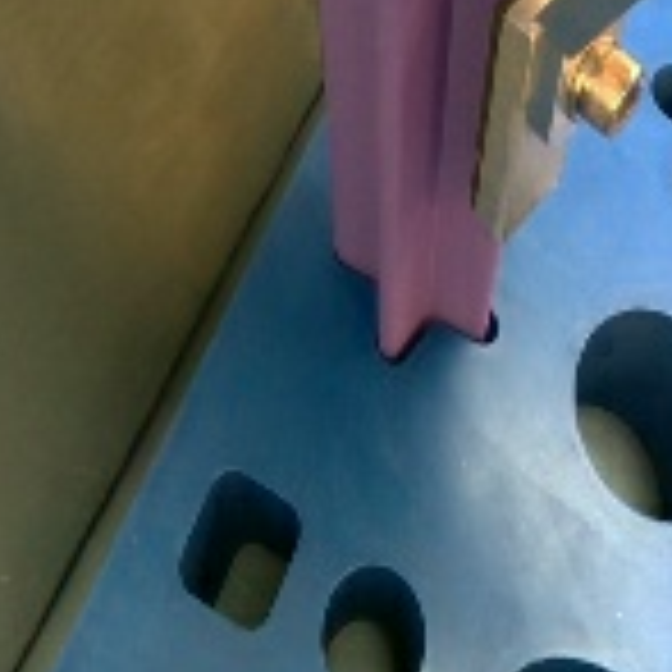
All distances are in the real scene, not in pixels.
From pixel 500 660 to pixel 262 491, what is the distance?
0.187ft

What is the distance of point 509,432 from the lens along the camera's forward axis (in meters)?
0.164

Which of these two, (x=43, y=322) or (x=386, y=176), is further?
(x=43, y=322)

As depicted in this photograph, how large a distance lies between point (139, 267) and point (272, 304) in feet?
0.204

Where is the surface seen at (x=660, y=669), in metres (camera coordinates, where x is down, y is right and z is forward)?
(0.051, 0.067, 0.147)

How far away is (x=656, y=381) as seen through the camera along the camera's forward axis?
189 mm

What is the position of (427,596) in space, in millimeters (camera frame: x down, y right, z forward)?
(41, 19, 153)

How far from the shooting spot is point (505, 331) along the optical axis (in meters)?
0.172

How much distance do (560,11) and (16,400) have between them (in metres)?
0.159

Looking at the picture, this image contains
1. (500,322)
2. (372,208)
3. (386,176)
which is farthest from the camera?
(500,322)

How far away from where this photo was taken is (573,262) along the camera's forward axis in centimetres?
17.9

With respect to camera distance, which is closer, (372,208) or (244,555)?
(372,208)

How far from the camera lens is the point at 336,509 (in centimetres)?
15.9

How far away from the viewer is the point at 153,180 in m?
0.220

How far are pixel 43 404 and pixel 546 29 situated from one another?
156 millimetres

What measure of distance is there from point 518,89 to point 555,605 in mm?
85

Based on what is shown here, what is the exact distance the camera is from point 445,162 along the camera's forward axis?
5.44 inches

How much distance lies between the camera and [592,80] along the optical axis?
0.104 m

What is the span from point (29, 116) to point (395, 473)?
0.121 m

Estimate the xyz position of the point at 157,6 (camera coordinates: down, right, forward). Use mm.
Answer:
(-76, -55, 217)

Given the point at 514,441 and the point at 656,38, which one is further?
the point at 656,38

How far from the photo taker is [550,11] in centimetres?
10.1

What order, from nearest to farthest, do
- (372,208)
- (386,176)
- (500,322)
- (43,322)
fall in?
(386,176)
(372,208)
(500,322)
(43,322)
